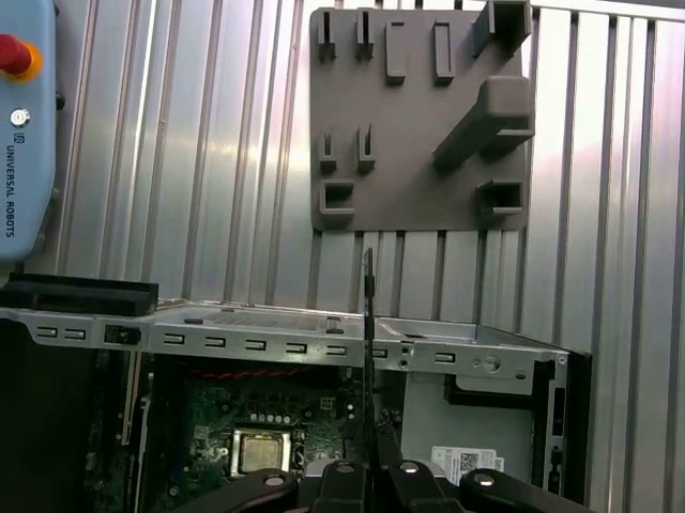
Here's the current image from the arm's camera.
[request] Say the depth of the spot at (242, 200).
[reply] 403 mm
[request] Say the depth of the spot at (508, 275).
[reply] 408 mm
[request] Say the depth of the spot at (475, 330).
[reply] 396 mm
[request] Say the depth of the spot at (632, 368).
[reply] 406 mm
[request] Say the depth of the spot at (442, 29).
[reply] 403 mm
